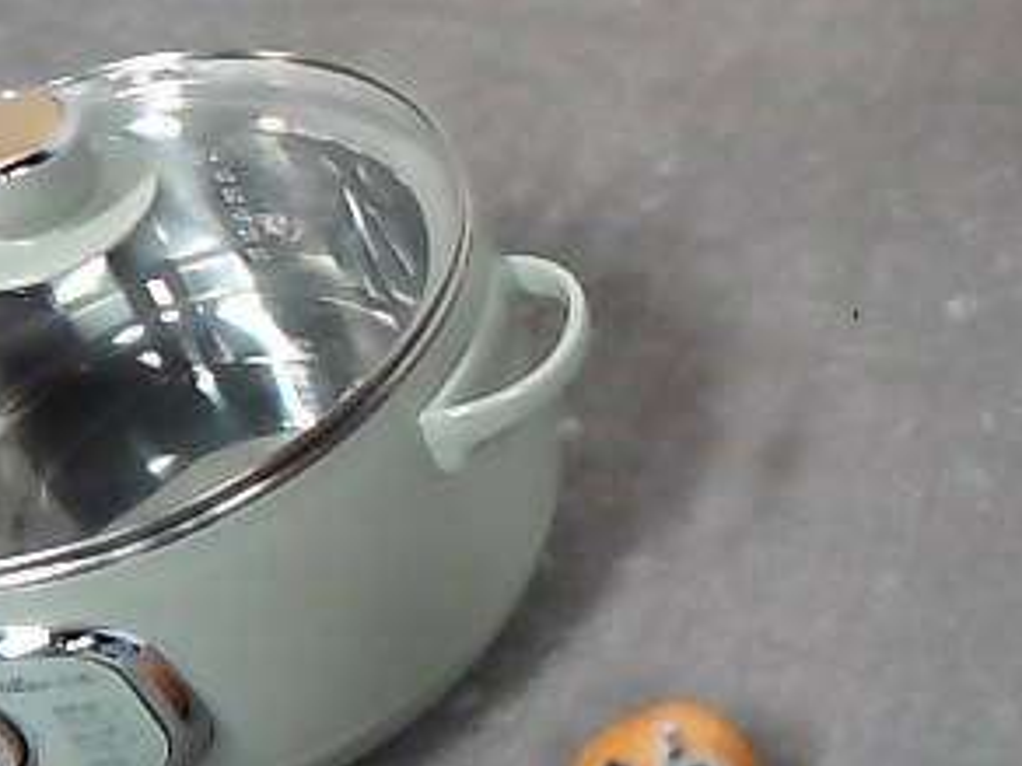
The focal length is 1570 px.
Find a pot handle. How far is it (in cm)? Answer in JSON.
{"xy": [467, 424], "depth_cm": 43.9}
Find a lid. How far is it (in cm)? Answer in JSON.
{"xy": [106, 302], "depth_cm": 56.6}
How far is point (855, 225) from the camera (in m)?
0.65
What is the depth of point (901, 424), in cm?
57.0
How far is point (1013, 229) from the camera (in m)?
0.63
